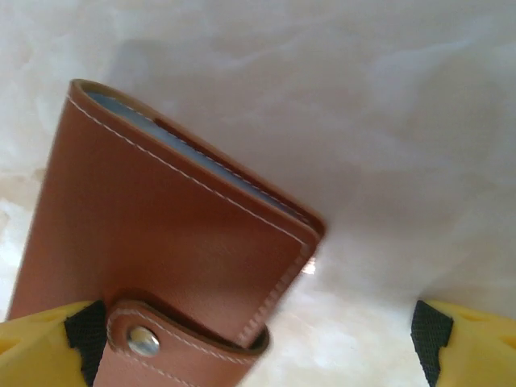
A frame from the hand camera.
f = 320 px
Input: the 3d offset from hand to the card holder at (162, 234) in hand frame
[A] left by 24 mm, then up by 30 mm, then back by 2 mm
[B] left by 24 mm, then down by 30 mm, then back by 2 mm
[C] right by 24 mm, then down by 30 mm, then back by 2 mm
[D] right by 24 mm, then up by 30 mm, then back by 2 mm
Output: [A] left by 24 mm, then up by 30 mm, then back by 2 mm
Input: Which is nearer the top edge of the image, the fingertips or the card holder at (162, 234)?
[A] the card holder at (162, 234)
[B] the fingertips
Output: [A] the card holder at (162, 234)
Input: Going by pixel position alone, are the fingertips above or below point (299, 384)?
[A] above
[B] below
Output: [A] above
